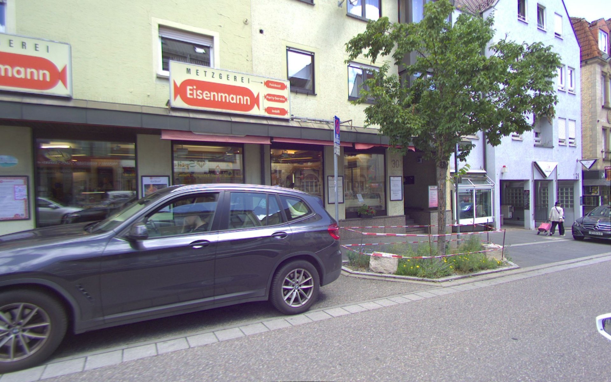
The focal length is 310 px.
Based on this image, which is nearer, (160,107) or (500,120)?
(160,107)

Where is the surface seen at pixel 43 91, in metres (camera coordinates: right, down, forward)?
(-4.96, -1.84, 5.88)

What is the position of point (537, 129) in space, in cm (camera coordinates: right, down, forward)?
(1324, -354, 1802)

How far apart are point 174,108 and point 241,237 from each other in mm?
4673

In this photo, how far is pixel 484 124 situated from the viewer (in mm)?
7730

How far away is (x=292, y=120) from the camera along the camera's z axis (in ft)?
28.3

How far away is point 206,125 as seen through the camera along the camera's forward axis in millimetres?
7357

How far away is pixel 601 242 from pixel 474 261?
338 inches

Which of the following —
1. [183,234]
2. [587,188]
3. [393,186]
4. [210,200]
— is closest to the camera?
[183,234]

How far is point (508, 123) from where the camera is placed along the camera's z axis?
7044 millimetres

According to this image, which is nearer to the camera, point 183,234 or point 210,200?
point 183,234

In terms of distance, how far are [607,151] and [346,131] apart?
79.8 feet

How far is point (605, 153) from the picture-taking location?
2196 cm

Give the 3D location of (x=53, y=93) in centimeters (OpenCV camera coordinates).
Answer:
(-484, -183, 596)

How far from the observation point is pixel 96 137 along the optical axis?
7196 millimetres

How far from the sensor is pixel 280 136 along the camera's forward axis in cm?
832

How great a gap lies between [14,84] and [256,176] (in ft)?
17.4

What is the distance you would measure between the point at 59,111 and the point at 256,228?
485 cm

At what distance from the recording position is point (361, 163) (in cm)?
1287

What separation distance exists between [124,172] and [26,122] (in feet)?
21.6

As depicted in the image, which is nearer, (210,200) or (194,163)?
(210,200)

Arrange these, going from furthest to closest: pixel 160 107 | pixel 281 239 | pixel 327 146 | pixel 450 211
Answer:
pixel 450 211
pixel 327 146
pixel 160 107
pixel 281 239

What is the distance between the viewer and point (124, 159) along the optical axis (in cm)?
1270
